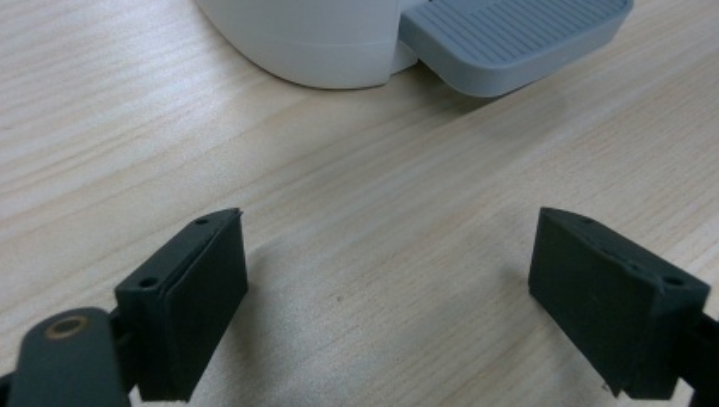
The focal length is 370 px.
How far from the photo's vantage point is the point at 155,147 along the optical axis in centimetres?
12.9

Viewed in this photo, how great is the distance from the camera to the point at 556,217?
8.3 cm

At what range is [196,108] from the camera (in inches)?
5.44

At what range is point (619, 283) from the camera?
6.5 centimetres

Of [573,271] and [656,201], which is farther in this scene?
[656,201]

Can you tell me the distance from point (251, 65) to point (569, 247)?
13.2cm

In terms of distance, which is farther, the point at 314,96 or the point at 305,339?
the point at 314,96

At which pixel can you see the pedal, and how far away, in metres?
(510, 38), 0.110 metres

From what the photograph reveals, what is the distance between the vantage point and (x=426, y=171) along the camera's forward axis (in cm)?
12.6

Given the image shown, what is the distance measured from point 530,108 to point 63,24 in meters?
0.200

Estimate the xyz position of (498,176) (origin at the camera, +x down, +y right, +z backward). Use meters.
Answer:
(-0.009, 0.047, -0.126)

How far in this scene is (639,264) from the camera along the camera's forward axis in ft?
0.208

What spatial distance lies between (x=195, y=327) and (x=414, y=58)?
0.391ft

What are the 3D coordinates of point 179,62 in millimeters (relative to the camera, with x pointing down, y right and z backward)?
(-58, -74, -150)

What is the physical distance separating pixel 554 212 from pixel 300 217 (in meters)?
0.071

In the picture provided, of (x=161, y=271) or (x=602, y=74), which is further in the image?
(x=602, y=74)

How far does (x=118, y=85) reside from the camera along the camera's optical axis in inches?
5.63

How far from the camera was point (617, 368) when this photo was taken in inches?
2.63
